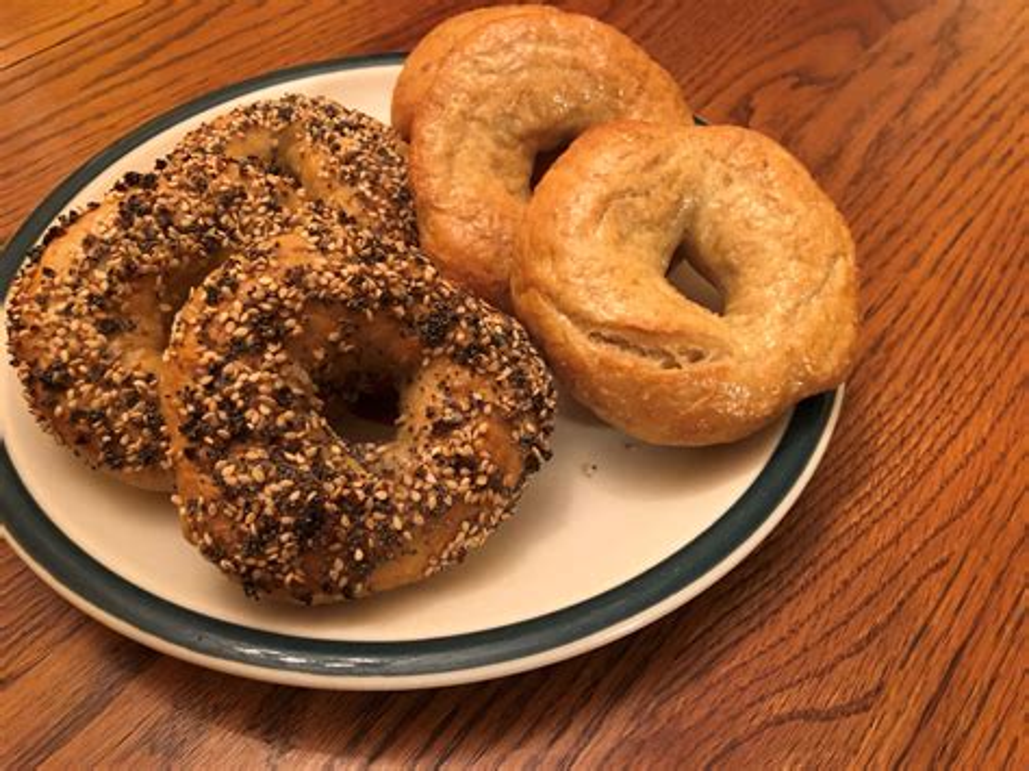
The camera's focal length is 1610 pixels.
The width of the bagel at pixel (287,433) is 10.5 cm.
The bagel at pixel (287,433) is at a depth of 43.0 cm.
